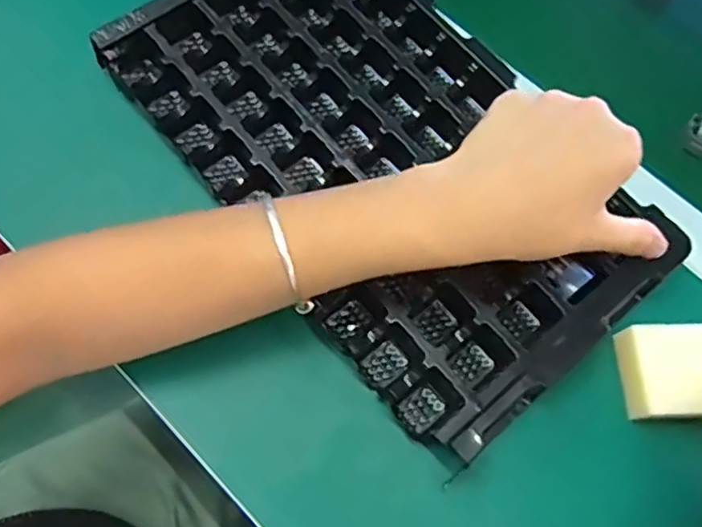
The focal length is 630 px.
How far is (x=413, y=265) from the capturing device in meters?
0.314

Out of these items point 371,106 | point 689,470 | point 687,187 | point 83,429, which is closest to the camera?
point 689,470

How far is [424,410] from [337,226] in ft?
0.419

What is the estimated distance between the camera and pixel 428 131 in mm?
427

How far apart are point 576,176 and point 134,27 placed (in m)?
0.294

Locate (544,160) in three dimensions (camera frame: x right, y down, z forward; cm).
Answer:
(9.6, -5.2, 31.3)

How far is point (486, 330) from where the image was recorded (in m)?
0.375

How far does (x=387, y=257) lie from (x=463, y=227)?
0.131 ft

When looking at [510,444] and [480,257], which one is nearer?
[480,257]

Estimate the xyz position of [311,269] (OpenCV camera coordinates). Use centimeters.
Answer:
(-1.9, 0.2, 30.7)

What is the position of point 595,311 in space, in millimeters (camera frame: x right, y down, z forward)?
(139, 27, 361)

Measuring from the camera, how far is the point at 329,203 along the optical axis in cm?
31.0

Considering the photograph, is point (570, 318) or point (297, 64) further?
point (297, 64)

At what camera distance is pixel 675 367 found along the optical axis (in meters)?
0.357

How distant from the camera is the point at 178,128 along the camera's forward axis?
40.9cm

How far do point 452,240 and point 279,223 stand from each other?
0.085m

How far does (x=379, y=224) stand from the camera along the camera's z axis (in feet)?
1.006

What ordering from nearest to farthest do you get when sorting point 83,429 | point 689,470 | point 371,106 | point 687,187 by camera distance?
1. point 689,470
2. point 371,106
3. point 83,429
4. point 687,187

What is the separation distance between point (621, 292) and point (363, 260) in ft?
0.521

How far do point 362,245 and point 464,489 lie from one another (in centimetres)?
16.3

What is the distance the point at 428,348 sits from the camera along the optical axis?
35.1cm

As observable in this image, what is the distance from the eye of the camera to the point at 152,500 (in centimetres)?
46.5

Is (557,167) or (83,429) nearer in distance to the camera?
(557,167)
